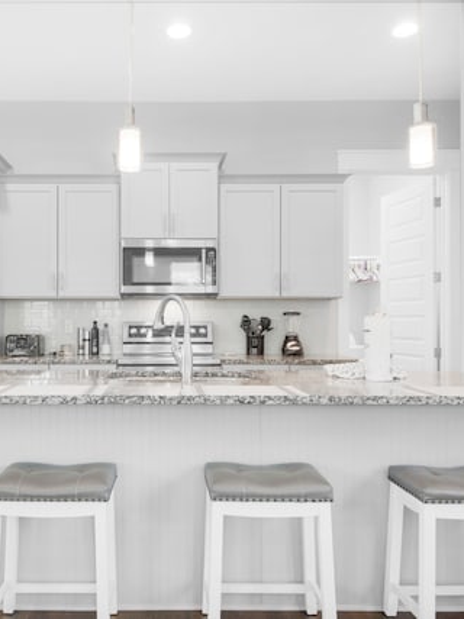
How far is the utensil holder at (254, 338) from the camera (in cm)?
463.7
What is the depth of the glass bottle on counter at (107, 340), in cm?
466.4
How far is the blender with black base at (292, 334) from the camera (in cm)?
453.9
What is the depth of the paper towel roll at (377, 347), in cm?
246.3
